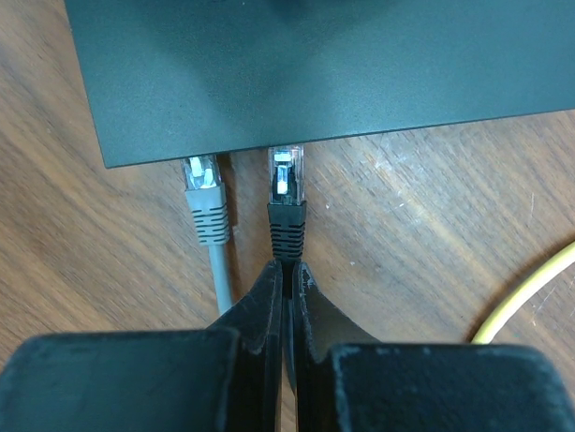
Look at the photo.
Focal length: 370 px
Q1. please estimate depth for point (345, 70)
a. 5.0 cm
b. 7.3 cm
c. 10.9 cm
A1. c. 10.9 cm

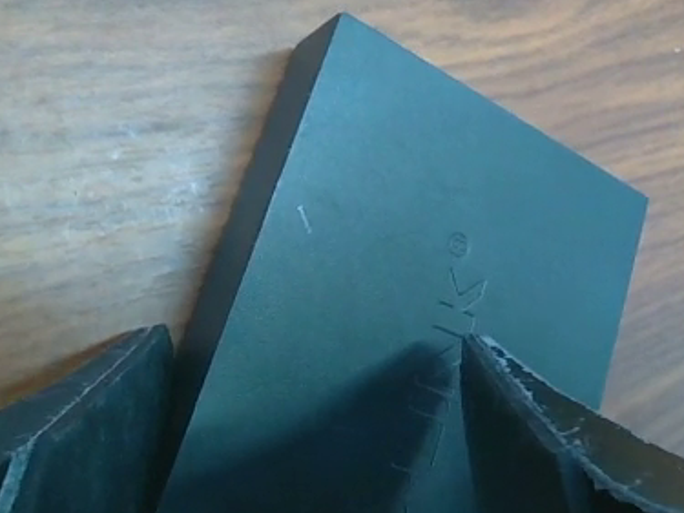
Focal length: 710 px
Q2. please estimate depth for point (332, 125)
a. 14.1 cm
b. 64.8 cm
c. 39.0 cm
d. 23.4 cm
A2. a. 14.1 cm

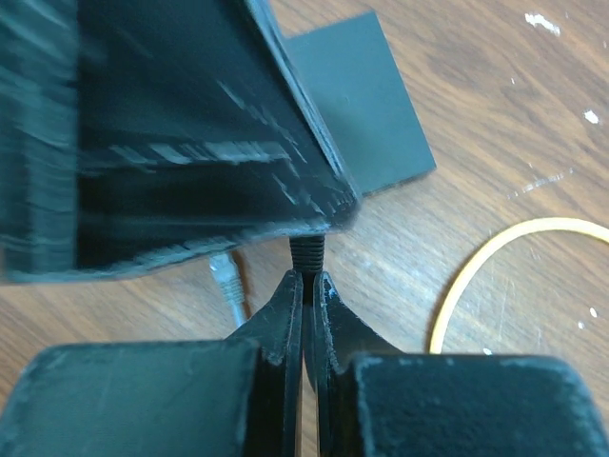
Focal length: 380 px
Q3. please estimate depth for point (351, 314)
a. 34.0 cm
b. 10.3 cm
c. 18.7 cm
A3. b. 10.3 cm

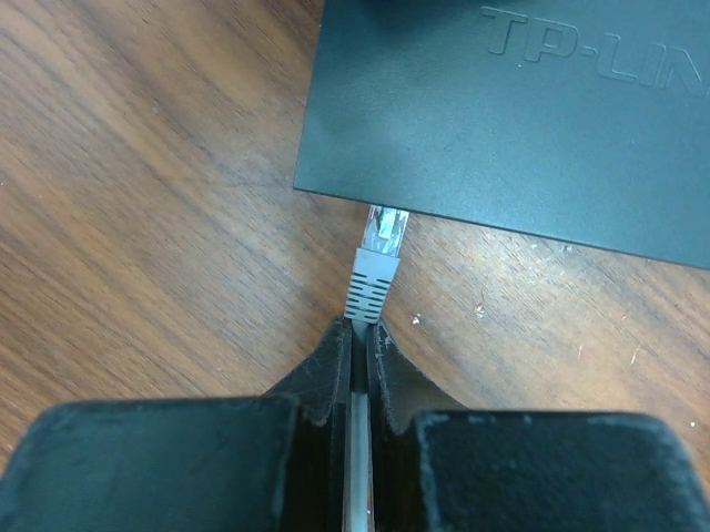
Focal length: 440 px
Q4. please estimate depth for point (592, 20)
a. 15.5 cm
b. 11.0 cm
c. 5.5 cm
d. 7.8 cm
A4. b. 11.0 cm

